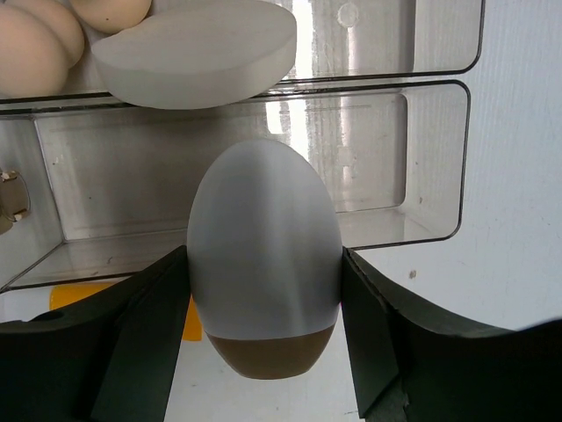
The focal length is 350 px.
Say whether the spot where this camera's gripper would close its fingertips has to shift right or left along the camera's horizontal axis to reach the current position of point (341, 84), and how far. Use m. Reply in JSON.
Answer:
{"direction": "right", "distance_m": 0.032}

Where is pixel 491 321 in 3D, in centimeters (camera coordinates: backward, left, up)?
(-27.0, -16.6, -8.3)

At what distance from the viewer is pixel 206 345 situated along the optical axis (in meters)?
0.245

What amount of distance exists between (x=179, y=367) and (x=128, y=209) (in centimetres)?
12.1

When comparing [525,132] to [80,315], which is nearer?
[80,315]

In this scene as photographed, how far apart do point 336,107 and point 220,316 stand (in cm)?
14.2

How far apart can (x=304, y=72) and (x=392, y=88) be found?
2.16 inches

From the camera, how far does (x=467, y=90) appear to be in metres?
0.184

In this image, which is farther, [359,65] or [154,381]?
[359,65]

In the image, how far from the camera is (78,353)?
0.062 meters

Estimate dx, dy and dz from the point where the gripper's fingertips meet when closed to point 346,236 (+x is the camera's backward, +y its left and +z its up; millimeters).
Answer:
(-85, -51, 2)

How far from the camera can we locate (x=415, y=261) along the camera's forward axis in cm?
24.6

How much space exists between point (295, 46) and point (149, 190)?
4.88 inches

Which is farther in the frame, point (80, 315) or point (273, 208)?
point (273, 208)

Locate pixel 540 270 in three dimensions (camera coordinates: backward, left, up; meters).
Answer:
(-0.261, -0.199, -0.041)

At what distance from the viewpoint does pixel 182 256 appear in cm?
13.0

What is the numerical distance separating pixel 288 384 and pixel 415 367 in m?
0.224

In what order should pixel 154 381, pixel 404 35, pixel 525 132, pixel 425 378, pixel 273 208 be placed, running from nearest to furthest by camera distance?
1. pixel 425 378
2. pixel 154 381
3. pixel 273 208
4. pixel 404 35
5. pixel 525 132

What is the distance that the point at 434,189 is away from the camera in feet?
0.759

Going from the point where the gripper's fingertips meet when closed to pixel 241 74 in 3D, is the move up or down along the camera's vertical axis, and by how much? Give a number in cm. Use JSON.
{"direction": "up", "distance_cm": 6.8}

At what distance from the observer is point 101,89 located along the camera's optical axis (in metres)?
0.190

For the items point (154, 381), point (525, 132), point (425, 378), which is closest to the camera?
point (425, 378)

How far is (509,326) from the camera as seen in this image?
273mm

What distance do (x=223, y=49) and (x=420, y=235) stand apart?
180 millimetres

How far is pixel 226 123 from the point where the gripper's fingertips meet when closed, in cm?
9.4

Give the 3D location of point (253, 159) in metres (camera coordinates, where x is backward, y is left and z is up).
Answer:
(-0.124, 0.010, 0.020)

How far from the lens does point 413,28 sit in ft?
0.656
